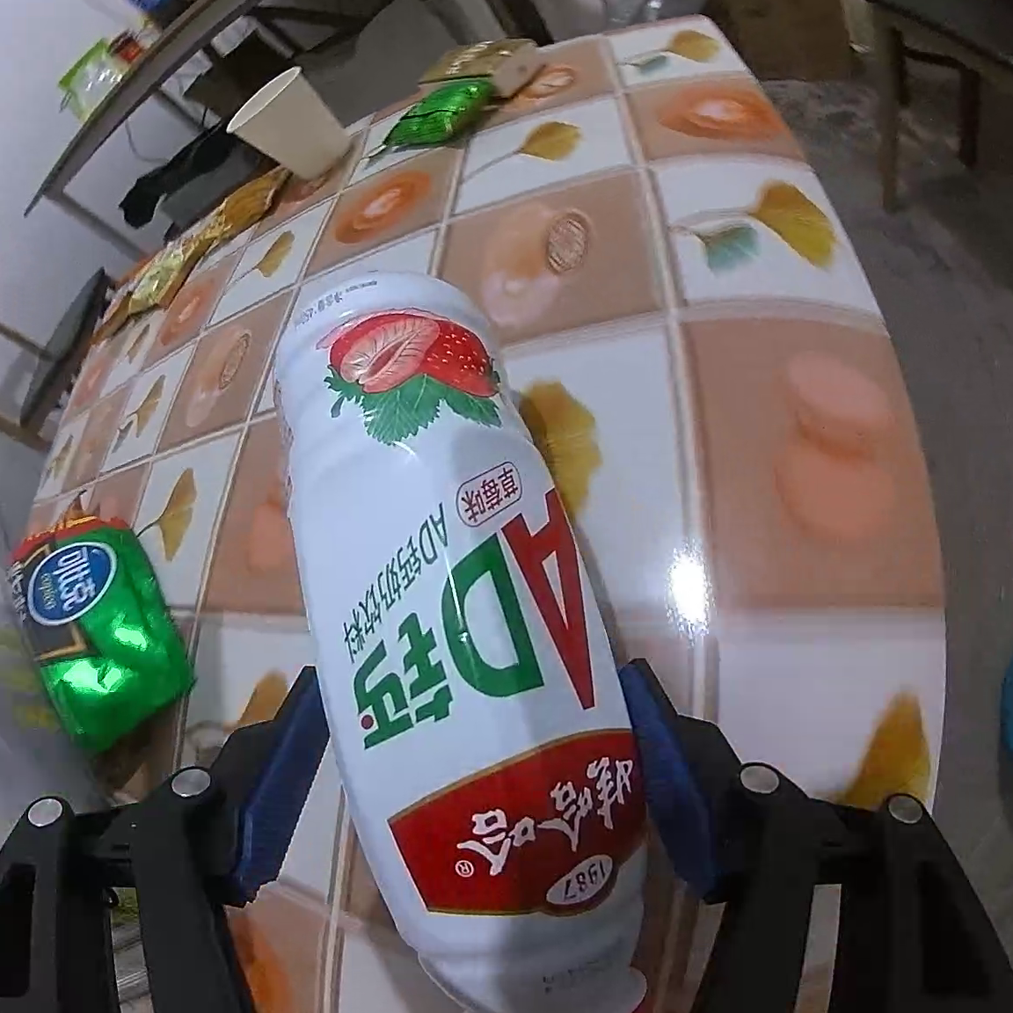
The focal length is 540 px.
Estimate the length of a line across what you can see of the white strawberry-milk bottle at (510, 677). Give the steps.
Actual size: about 5.1 cm
Edge pixels: (330, 724), (610, 652)
Apparent size = sqrt((610 - 330)^2 + (724 - 652)^2) = 289 px
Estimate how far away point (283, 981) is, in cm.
13.5
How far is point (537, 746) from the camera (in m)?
0.079
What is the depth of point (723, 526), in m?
0.128
